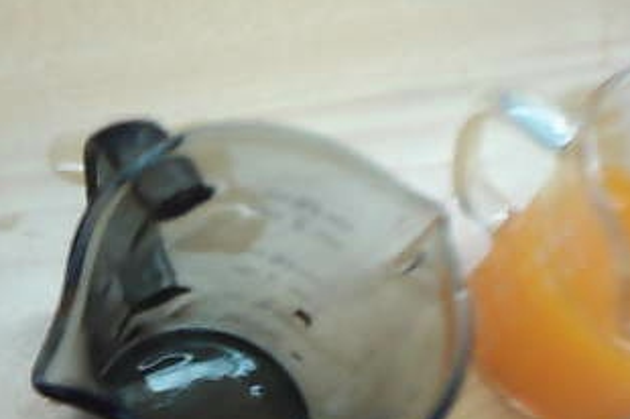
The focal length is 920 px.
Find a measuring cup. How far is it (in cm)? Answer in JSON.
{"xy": [261, 332], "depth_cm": 18.8}
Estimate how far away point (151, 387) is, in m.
0.181
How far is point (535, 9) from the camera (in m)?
0.275
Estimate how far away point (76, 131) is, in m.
0.205
